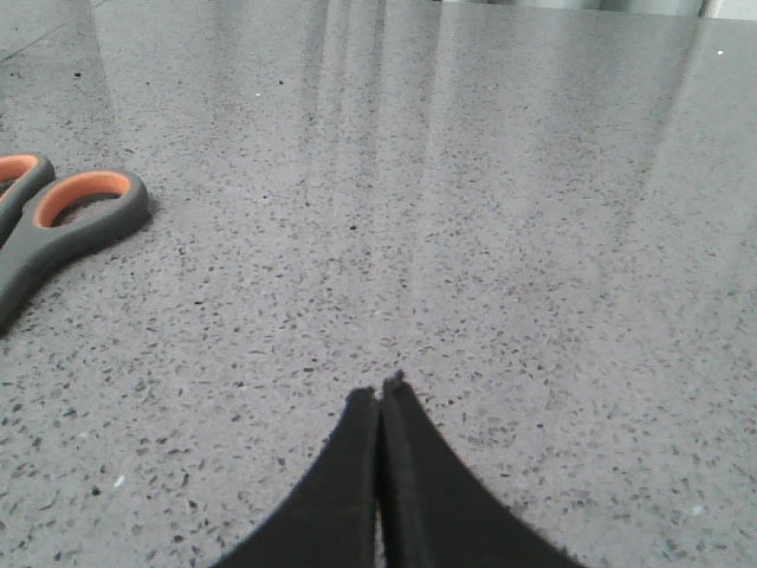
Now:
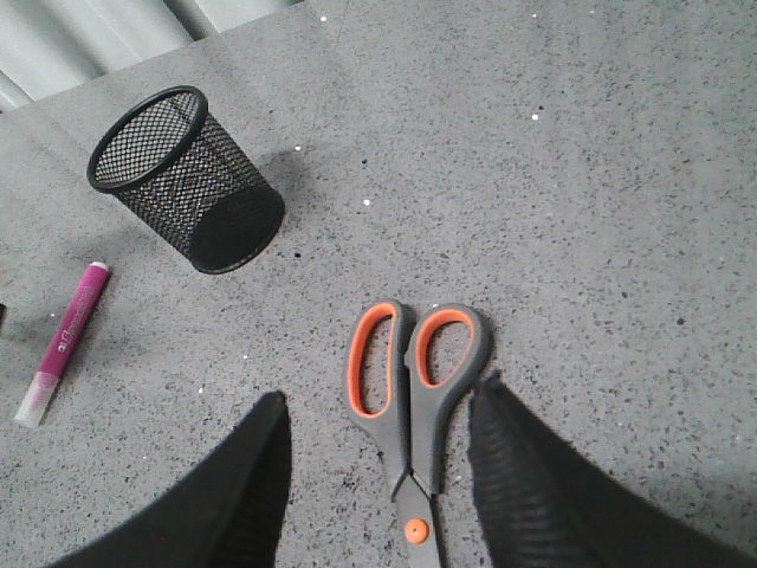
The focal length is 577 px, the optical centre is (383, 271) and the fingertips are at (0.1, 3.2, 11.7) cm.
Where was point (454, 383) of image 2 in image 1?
[74, 230]
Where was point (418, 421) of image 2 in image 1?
[10, 251]
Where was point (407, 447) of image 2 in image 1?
out of view
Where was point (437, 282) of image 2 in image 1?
[108, 167]
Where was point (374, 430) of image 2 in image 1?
out of view
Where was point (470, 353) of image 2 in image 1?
[108, 209]
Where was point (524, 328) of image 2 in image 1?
[192, 213]
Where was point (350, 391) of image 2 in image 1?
out of view
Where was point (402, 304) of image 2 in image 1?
[50, 163]
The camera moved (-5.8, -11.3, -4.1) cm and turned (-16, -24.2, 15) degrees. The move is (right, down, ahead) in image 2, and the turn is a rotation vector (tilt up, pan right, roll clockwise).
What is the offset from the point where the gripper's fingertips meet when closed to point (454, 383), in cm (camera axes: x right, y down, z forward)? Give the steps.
Match in image 1: (74, 230)
Lens distortion: small
Without the rotation = (74, 230) rotated by (16, 24.2, -15) degrees = (315, 122)
Parallax in y = 122 − 383 = -261 px
Pixels from centre = 122 − 271 = -149 px
Depth = (focal length × move down − pixels from centre × move ahead) ÷ parallax = (577 × (-11.3) − (-149) × (-4.1)) ÷ (-261) = (-6520.1 − 610.9) ÷ (-261) = -7131 ÷ (-261) = 27.3 cm
Right of the camera = (x − centre x) × depth ÷ focal length = (454 − 383) × 27.3 ÷ 577 = 3.4 cm
Down from the camera = (y − centre y) × depth ÷ focal length = (383 − 271) × 27.3 ÷ 577 = 5.3 cm
Offset = (right, down, depth) − fingertips = (3.4, 5.3, 27.3) − (0.1, 3.2, 11.7) = (3.3, 2.1, 15.6) cm
Between the fingers? no
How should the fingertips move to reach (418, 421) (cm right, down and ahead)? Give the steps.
Match in image 1: (10, 251)
Lens distortion: small
Without the rotation = (10, 251) rotated by (16, 24.2, -15) degrees = (275, 157)
Parallax in y = 157 − 421 = -264 px
Pixels from centre = 157 − 271 = -114 px
Depth = (focal length × move down − pixels from centre × move ahead) ÷ parallax = (577 × (-11.3) − (-114) × (-4.1)) ÷ (-264) = (-6520.1 − 467.4) ÷ (-264) = -6987.5 ÷ (-264) = 26.5 cm
Right of the camera = (x − centre x) × depth ÷ focal length = (418 − 383) × 26.5 ÷ 577 = 1.6 cm
Down from the camera = (y − centre y) × depth ÷ focal length = (421 − 271) × 26.5 ÷ 577 = 6.9 cm
Offset = (right, down, depth) − fingertips = (1.6, 6.9, 26.5) − (0.1, 3.2, 11.7) = (1.5, 3.7, 14.8) cm
Between the fingers? no
